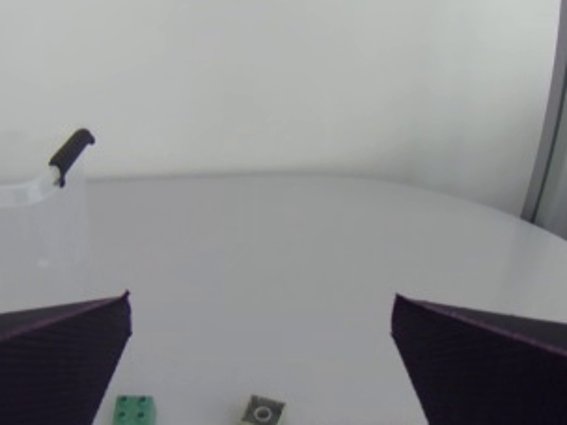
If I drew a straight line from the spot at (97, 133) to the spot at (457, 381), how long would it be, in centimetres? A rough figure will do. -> ~75 centimetres
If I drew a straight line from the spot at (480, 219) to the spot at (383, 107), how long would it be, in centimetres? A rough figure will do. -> ~27 centimetres
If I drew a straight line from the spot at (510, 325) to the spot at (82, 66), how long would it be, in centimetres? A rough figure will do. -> ~75 centimetres
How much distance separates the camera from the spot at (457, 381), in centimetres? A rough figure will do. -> Roughly 7 centimetres.
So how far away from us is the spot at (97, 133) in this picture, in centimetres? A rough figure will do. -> Approximately 71 centimetres.
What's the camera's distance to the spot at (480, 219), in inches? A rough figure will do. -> 25 inches.
